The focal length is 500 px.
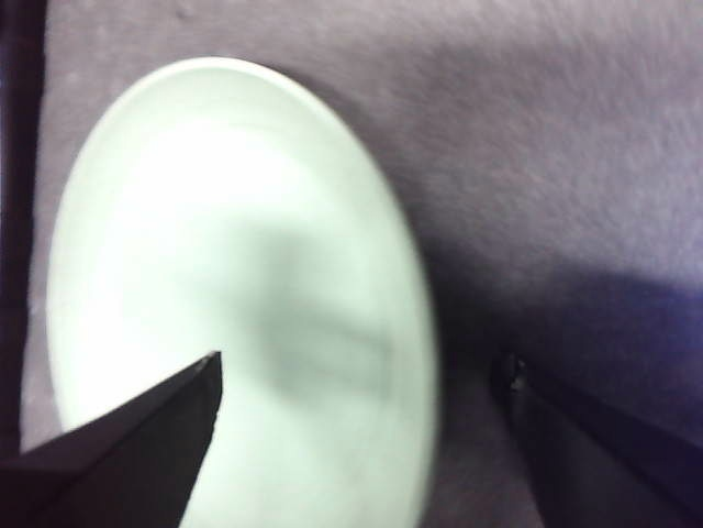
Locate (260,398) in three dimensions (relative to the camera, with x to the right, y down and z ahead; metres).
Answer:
(-0.037, 0.051, 0.189)

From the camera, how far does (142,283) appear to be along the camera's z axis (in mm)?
224

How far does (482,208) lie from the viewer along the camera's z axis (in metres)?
0.139

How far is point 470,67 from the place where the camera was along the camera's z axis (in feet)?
0.455

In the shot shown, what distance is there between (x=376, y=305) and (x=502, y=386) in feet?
0.148

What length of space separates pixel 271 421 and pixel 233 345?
0.033 metres

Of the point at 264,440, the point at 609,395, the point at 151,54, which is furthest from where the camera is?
the point at 151,54

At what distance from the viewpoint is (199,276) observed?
0.204 meters

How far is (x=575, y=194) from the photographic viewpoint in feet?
0.411

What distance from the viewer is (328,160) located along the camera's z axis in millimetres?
154

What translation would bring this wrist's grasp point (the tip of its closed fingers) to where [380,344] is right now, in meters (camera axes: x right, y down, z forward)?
(0.007, -0.002, 0.021)

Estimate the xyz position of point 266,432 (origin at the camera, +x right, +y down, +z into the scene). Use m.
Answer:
(-0.035, 0.063, 0.189)

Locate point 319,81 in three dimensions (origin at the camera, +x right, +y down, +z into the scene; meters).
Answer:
(-0.014, -0.062, 0.170)

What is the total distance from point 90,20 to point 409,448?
257 mm

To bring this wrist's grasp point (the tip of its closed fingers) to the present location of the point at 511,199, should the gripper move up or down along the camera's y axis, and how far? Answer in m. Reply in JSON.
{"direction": "up", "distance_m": 0.044}

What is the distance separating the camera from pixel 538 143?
0.130 metres

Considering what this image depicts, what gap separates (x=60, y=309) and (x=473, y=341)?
19.0 centimetres

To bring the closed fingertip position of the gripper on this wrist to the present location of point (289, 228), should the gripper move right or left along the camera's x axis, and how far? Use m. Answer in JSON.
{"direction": "left", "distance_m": 0.024}

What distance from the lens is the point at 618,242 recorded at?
0.121 metres

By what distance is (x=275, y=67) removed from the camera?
0.182 m

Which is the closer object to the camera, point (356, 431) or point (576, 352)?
point (576, 352)

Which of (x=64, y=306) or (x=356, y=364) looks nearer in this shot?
(x=356, y=364)

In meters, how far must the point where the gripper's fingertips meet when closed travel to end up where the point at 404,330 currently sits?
0.020

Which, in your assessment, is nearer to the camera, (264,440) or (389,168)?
(389,168)

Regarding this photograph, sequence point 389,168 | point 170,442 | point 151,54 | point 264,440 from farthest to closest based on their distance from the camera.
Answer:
1. point 151,54
2. point 264,440
3. point 389,168
4. point 170,442

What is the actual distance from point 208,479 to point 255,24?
0.601 feet

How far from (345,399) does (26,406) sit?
26.3cm
